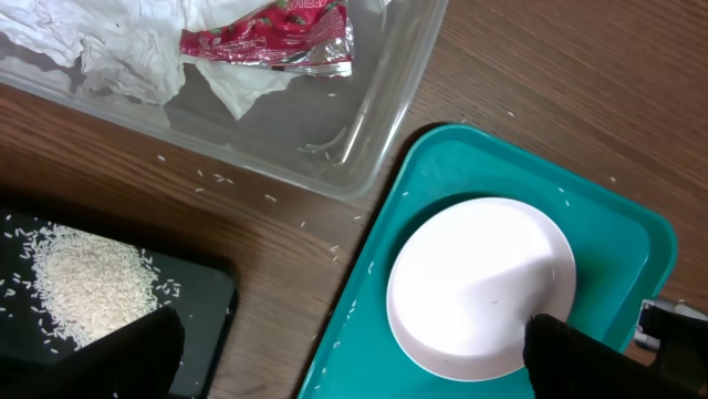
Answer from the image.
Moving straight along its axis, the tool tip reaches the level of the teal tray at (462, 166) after 24.3 centimetres.
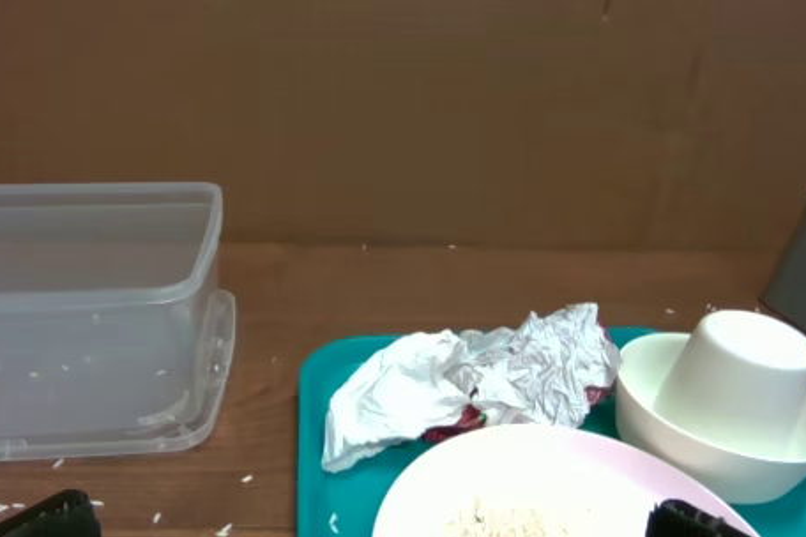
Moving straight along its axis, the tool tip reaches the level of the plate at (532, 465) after 17.9 centimetres.
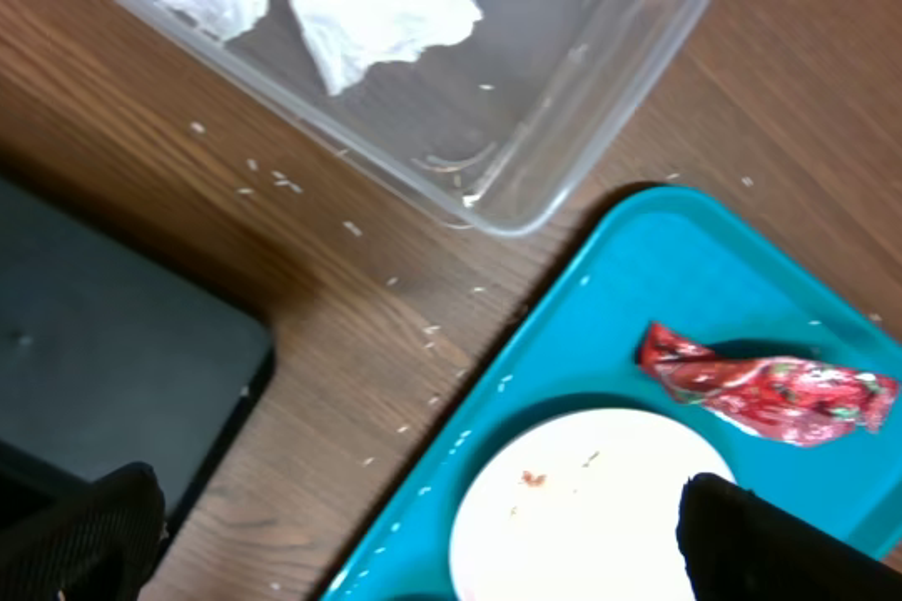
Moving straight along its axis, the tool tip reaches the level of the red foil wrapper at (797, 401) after 18.5 centimetres.
